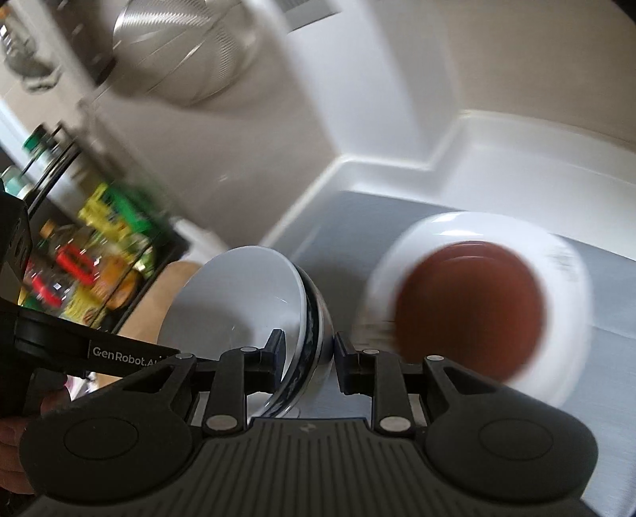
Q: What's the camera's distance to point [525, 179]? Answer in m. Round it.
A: 0.30 metres.
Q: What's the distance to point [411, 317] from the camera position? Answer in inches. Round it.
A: 11 inches.
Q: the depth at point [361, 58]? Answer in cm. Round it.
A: 26 centimetres.
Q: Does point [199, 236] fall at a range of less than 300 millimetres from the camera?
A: Nope.
